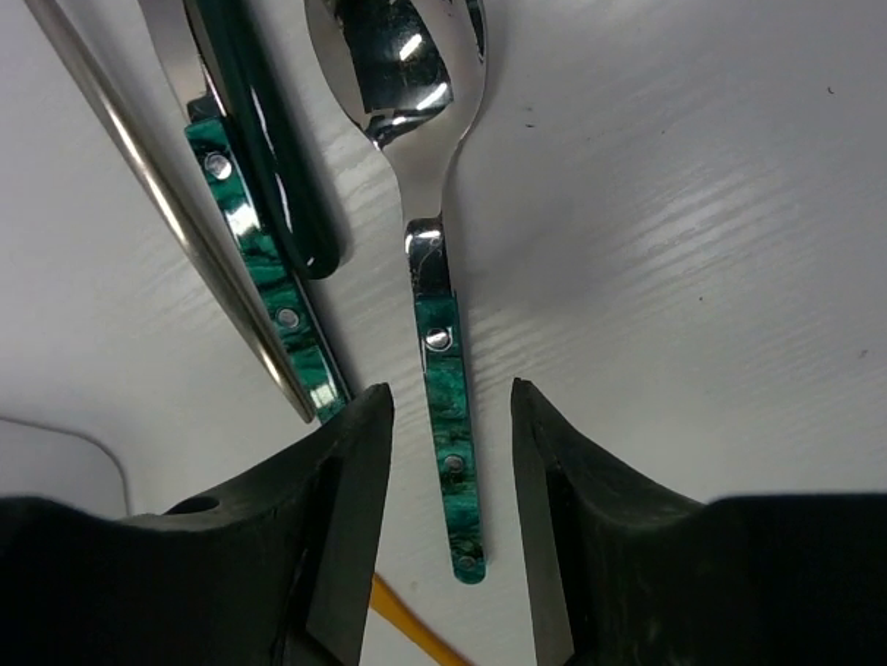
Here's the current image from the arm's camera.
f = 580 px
Input: How distant is the teal handle @ x=290, y=201 from the gripper fingertips in cm? Roughly is fine. Don't use digits.
Output: seven centimetres
